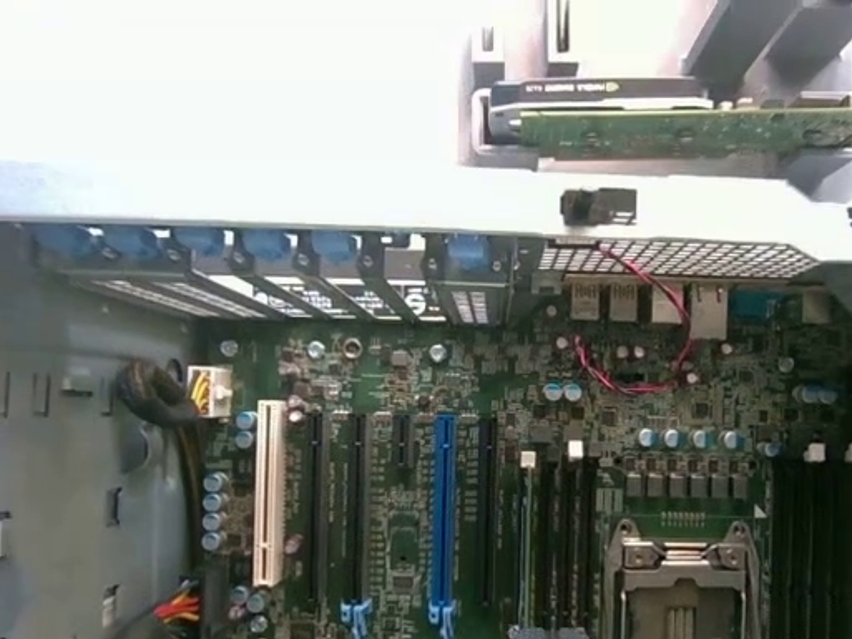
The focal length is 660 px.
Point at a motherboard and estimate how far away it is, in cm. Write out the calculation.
Pixel: (427, 493)
Endpoints: (203, 545), (771, 501)
Size in pixels = √((771 − 203)² + (545 − 501)²) = 570 px
Actual size ≈ 27.6 cm
Distance from the camera = focal length × actual size / size in pixels = 660 × 27.6 / 570 = 32.0 cm
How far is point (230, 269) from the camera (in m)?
0.211
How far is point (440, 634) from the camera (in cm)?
31.7
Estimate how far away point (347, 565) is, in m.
0.313
